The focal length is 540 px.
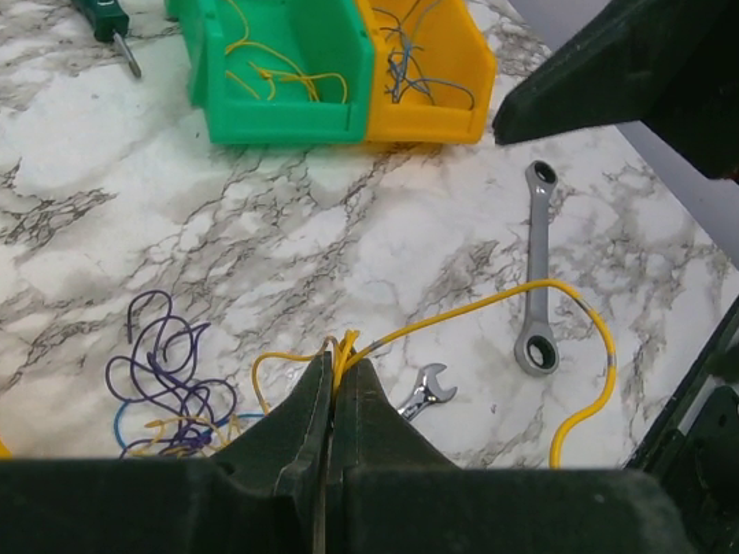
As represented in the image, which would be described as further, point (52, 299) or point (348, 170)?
point (348, 170)

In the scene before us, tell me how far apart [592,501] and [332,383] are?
9.4cm

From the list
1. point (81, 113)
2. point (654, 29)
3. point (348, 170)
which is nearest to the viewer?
point (654, 29)

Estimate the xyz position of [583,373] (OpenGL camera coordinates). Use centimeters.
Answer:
(18.0, -8.2, -44.8)

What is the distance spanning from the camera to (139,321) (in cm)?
31.8

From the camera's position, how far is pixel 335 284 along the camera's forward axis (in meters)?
0.387

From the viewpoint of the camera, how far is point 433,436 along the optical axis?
363 mm

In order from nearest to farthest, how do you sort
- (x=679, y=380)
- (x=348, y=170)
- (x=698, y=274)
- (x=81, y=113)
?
(x=81, y=113) → (x=348, y=170) → (x=679, y=380) → (x=698, y=274)

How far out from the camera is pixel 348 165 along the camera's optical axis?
1.457 feet

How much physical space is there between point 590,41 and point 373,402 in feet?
0.406

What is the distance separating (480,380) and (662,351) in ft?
0.717

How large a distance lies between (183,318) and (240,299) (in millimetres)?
39

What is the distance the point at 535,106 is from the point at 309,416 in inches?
4.59

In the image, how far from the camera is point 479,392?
39.5cm

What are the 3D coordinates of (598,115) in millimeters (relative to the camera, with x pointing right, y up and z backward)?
(77, 54, -183)

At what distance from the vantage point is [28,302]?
29.7cm

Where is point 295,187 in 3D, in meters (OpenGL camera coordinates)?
(-0.056, 0.068, -0.412)

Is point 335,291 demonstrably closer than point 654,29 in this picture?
No

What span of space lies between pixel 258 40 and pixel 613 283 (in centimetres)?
39.3

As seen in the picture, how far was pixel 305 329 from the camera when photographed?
1.182 ft

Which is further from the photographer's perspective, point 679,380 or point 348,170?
point 679,380

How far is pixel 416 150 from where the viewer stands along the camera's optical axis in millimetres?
486

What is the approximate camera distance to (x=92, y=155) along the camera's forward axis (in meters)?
0.354
